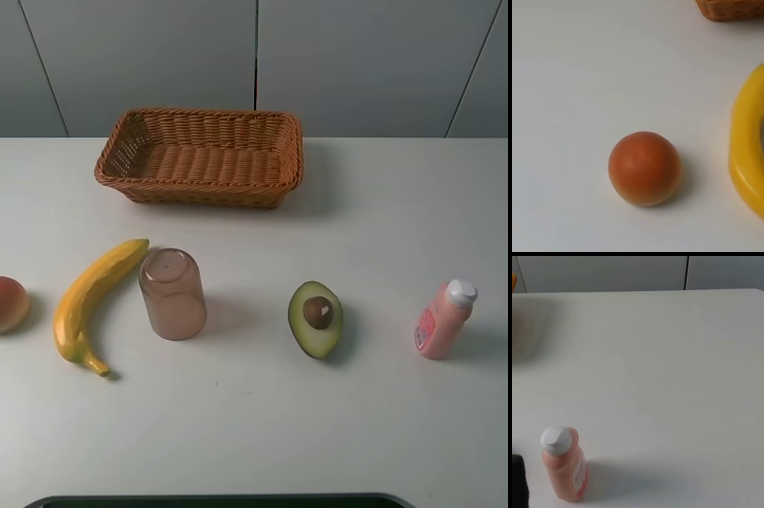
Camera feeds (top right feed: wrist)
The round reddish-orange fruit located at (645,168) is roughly 6.8 centimeters across.
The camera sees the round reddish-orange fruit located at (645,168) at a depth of 31.8 centimeters.
